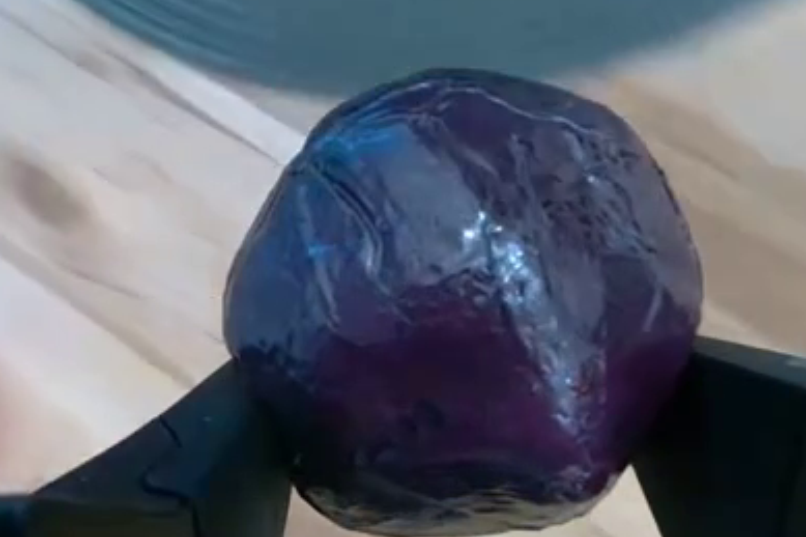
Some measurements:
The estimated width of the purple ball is 53 mm.
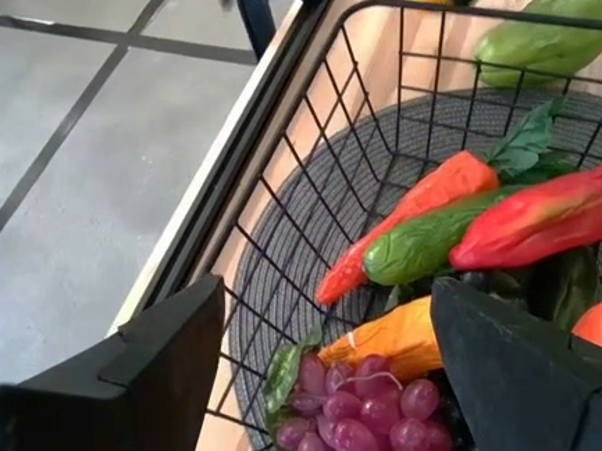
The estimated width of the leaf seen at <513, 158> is 24 mm.
